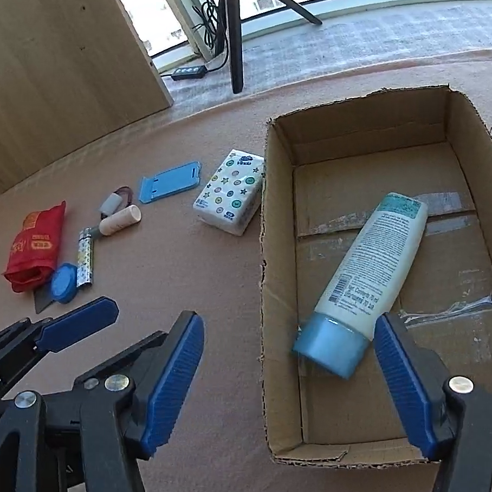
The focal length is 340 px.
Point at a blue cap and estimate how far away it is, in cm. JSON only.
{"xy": [327, 340], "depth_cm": 20.1}
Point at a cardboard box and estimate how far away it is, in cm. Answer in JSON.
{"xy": [477, 300], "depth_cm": 21.0}
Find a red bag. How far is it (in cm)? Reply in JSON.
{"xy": [34, 252], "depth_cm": 34.4}
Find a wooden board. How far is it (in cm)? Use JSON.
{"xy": [34, 63], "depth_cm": 36.5}
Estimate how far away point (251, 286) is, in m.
0.28
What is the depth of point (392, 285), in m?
0.21
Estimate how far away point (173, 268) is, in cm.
30.7
